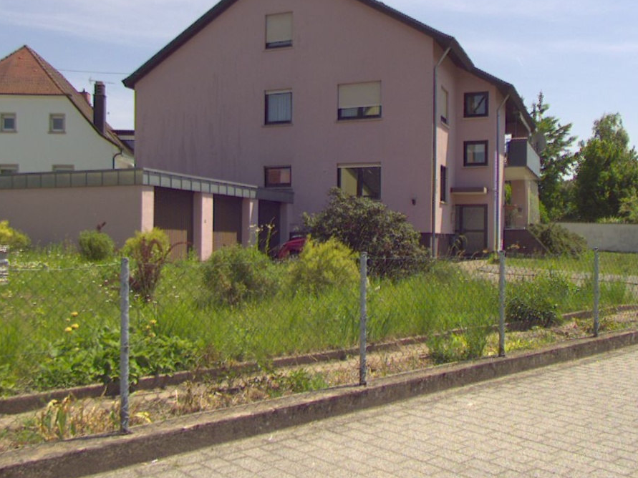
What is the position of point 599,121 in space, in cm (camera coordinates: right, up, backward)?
(2275, 923, -5948)

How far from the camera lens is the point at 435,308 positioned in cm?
902

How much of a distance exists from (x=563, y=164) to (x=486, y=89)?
1250 inches

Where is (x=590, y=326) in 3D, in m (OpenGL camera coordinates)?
(3.68, -1.16, -9.97)

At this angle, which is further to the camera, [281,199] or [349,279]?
[281,199]

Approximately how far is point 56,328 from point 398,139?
20.2 metres

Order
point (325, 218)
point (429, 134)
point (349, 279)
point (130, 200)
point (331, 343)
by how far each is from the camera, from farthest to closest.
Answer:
1. point (429, 134)
2. point (130, 200)
3. point (325, 218)
4. point (349, 279)
5. point (331, 343)

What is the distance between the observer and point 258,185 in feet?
89.7

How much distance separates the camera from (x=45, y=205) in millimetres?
19028

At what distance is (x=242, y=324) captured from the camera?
7252 mm

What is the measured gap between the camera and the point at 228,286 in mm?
9092

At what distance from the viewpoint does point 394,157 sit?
25.5 m

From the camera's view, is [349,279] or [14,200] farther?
[14,200]

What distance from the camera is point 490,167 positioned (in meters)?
28.5

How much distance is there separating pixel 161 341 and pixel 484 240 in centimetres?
2365

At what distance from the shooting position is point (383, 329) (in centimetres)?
828

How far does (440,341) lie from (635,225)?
39.7 m

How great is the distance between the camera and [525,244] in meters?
30.6

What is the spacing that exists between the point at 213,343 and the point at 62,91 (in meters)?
41.5

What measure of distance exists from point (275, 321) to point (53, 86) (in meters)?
41.5

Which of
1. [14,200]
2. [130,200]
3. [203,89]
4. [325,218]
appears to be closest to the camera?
[325,218]

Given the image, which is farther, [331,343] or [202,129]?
[202,129]

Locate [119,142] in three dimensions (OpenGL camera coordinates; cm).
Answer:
(-1568, 728, -5479)
